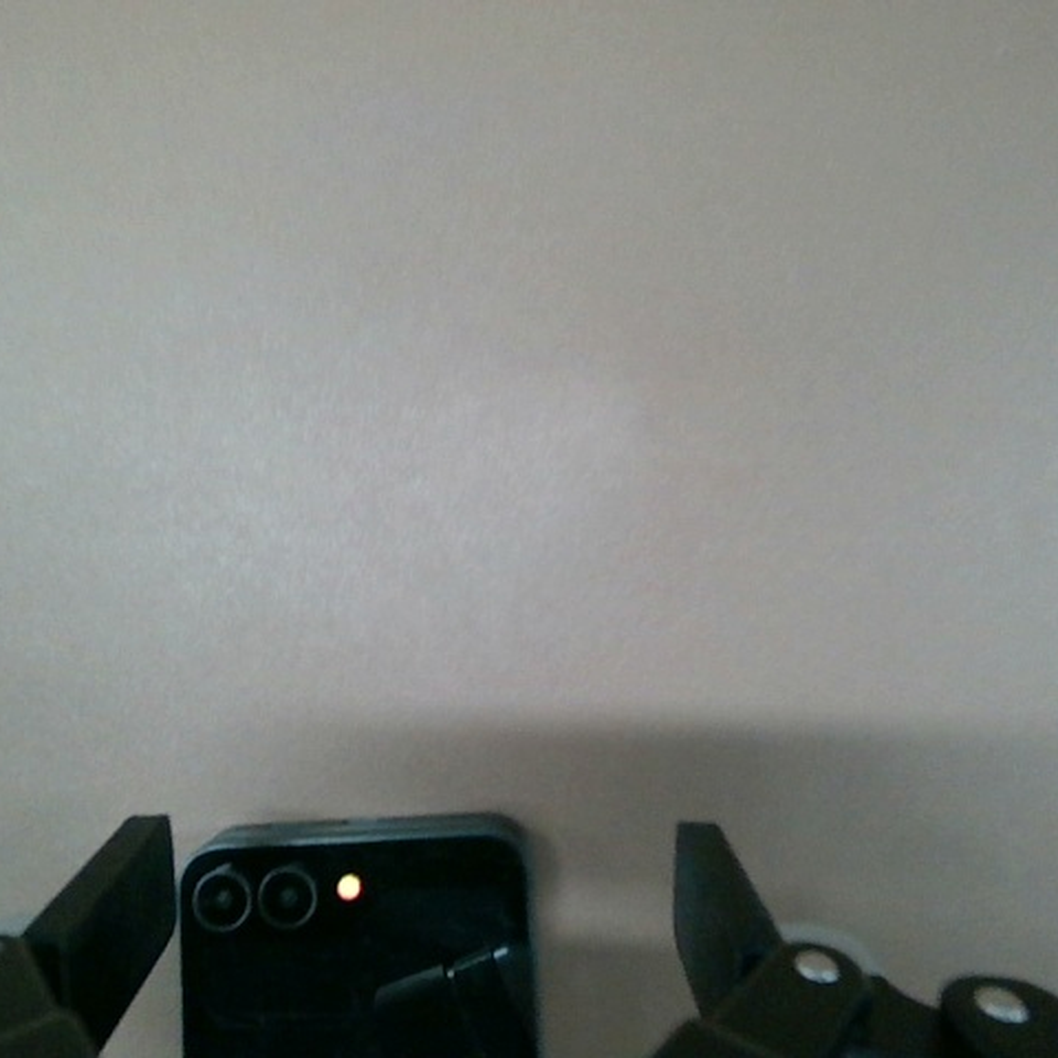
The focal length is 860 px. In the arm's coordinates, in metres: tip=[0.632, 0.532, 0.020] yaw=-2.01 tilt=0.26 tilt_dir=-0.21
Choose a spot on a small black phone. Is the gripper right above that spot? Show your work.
Small black phone: pixel (355, 940)
Where the gripper would land: (437, 833)
Offset right in the picture ≈ -0.016 m
Offset up in the picture ≈ -0.020 m
Picture right, in the arm's axes = (cos(yaw), sin(yaw)) = (cos(-2.01), sin(-2.01)) = (-0.425, -0.905)
Picture up, in the arm's axes = (-sin(yaw), cos(yaw)) = (0.905, -0.425)
Move = offset right × picture right + offset up × picture up = -0.016 × (-0.425, -0.905) + (-0.020) × (0.905, -0.425) = (-0.011, 0.023) m
Goal = tip + move = (0.632, 0.532) + (-0.011, 0.023) = (0.621, 0.555) m
Distance to move = √((-0.011)² + 0.023²) = 0.025 m
Lined up (within 0.02 m)? 0.025 ≥ 0.02, so no
